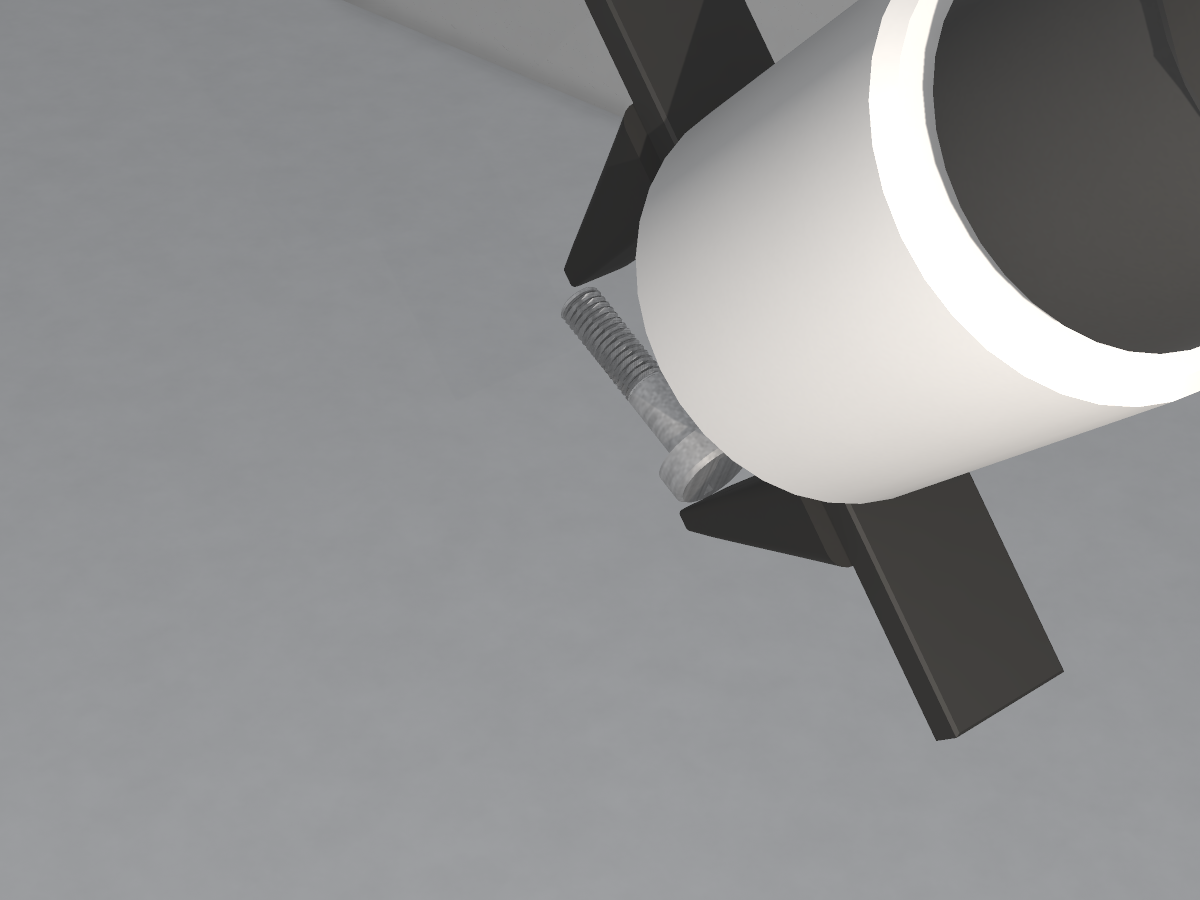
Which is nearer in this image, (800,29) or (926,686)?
(926,686)

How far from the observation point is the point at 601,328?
0.34 metres

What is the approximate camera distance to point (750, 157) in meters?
0.25

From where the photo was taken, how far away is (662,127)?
0.939 feet

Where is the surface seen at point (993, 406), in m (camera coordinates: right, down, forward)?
(0.046, -0.005, 0.234)

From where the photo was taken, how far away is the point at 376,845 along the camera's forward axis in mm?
2002

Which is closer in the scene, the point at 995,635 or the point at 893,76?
the point at 893,76

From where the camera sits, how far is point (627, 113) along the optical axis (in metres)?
0.29

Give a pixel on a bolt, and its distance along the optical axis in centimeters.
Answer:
(650, 397), 33.4 centimeters

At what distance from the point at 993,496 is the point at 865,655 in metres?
0.35

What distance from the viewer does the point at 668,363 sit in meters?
0.27

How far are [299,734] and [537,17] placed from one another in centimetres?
162.2

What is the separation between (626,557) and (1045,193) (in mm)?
2180

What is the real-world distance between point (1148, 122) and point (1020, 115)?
0.057ft

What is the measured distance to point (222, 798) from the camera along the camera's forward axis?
2.05 meters

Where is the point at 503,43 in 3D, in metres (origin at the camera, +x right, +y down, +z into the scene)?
(-0.165, -0.694, 3.457)

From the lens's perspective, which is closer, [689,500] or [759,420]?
[759,420]

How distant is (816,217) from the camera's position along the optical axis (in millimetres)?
234
